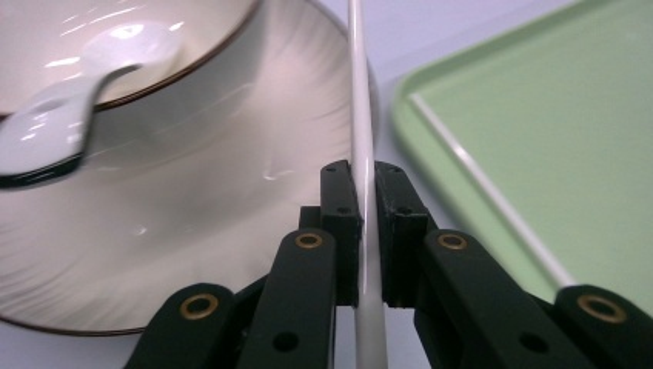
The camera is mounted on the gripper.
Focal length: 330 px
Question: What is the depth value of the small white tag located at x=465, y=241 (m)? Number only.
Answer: not in view

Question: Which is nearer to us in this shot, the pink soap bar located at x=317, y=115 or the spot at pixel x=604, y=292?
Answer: no pink soap bar in view

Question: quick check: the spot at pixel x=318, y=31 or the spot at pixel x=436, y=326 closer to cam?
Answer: spot at pixel x=436, y=326

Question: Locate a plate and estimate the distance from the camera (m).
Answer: x=191, y=231, 0.143 m

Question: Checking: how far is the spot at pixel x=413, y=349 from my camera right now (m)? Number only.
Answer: 0.134

